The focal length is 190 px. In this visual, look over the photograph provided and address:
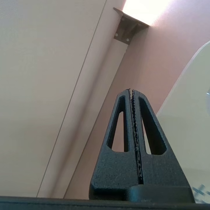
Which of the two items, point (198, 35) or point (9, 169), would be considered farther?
point (9, 169)

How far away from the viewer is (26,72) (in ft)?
1.35

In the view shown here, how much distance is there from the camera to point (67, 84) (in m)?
0.46

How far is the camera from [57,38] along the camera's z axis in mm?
402

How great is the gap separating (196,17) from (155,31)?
0.11 metres

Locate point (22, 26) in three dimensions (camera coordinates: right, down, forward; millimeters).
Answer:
(-161, -154, 372)

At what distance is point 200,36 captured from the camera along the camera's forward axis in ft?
0.94

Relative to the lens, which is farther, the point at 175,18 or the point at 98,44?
the point at 98,44

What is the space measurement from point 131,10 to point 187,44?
0.20 m

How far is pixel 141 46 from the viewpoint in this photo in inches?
17.60

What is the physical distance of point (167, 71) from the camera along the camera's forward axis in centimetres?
34.2

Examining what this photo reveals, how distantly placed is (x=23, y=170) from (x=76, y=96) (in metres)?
0.26

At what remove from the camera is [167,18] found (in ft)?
1.24

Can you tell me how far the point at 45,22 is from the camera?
38.2cm

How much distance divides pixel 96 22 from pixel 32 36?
0.457ft

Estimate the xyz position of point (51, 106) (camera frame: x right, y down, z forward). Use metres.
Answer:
(-0.131, 0.004, 0.465)

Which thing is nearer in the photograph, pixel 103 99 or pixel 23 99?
pixel 23 99

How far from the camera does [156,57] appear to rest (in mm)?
383

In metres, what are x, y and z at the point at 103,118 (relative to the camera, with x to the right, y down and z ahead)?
(-0.005, 0.040, 0.559)

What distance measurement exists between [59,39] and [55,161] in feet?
1.11

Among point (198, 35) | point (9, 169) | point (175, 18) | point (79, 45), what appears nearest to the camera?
point (198, 35)

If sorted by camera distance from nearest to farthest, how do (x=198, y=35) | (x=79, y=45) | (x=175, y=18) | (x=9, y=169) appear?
(x=198, y=35)
(x=175, y=18)
(x=79, y=45)
(x=9, y=169)

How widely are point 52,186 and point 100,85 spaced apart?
0.36 metres
